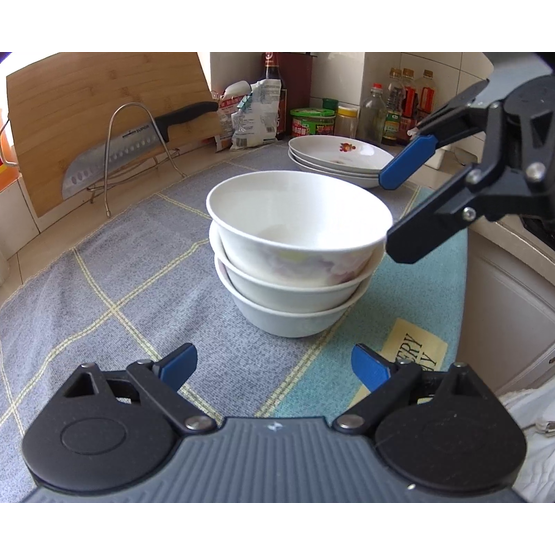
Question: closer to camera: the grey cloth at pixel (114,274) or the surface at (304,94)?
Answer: grey cloth at pixel (114,274)

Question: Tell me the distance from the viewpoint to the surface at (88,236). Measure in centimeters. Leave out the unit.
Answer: 27.7

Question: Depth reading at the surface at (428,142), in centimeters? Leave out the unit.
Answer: 13.9

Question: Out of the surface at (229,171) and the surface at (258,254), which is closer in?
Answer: surface at (258,254)

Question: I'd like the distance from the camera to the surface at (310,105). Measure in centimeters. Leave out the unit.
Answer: 58.6

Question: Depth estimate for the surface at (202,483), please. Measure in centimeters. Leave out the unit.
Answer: 3.6

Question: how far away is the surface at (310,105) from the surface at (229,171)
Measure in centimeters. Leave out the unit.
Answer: 40.0

